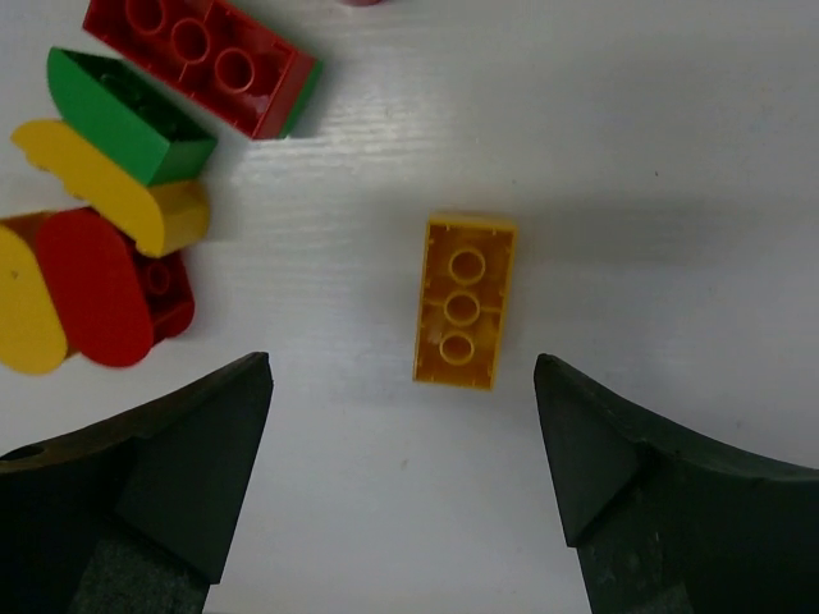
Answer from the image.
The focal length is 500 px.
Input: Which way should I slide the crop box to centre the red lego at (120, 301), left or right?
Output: Left.
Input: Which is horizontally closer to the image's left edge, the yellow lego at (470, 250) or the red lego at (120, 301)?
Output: The red lego.
